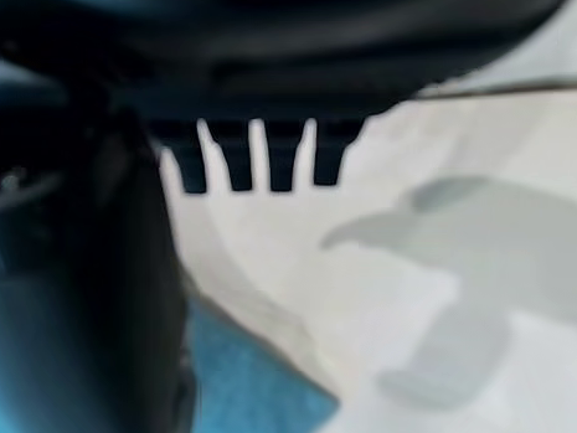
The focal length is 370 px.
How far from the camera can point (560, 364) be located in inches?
8.97

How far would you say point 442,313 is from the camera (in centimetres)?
27.0

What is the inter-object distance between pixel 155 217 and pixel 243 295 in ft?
0.833

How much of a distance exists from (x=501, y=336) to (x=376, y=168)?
0.144m

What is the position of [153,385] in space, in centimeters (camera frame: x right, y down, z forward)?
(-2.5, 3.1, 6.9)

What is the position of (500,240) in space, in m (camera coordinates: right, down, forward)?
(0.139, 0.015, 0.252)

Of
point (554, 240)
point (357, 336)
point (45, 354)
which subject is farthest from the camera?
point (357, 336)

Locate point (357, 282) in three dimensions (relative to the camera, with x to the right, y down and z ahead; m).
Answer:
(0.054, 0.051, 0.296)

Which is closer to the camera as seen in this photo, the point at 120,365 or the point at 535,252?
the point at 120,365

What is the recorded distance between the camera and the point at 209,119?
0.073 m

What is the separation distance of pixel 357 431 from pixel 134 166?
283 millimetres

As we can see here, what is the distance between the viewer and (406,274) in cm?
28.5

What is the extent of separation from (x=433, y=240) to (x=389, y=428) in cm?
13.8

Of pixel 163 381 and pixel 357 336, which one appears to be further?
pixel 357 336

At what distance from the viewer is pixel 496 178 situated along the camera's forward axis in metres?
0.255

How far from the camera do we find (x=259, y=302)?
30.8 centimetres

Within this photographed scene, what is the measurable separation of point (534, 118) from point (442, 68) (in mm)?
230

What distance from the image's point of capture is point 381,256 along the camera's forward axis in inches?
11.55

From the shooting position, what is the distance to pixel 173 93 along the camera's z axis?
0.206 ft

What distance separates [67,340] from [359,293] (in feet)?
0.844

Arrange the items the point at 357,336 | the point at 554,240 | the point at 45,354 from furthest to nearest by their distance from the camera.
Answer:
the point at 357,336, the point at 554,240, the point at 45,354

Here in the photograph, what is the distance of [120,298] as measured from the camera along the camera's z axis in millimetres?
60
